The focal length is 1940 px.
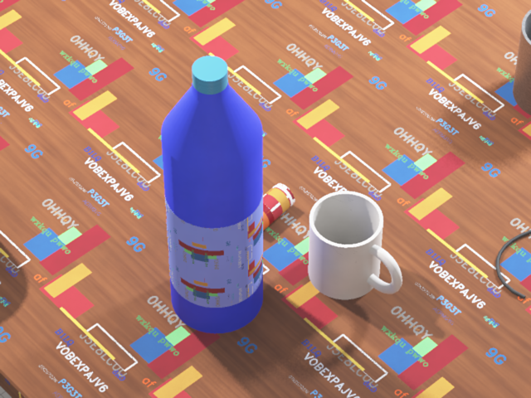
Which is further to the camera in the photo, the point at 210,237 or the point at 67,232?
the point at 67,232

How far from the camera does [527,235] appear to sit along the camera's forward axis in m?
1.901

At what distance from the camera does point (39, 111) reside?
2.012 m

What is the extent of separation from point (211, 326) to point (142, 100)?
313mm

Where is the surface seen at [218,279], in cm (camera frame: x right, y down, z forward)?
(-4.3, 7.3, 176.2)

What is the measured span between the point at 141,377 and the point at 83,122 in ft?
1.087

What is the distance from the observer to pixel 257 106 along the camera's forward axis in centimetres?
201.6

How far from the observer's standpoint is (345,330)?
182.7 cm

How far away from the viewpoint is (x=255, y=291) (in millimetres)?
1807

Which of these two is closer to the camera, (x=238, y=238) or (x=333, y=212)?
(x=238, y=238)

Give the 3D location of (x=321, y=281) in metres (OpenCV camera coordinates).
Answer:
(0.053, 0.079, 1.843)

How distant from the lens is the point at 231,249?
1.734 m

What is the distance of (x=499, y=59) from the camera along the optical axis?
2061mm

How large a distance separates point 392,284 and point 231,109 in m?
0.276

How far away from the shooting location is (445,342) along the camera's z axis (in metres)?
1.817

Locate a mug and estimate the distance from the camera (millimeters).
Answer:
[348,261], 1807 millimeters

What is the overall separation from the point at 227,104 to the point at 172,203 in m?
0.123

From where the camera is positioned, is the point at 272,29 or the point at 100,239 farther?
the point at 272,29
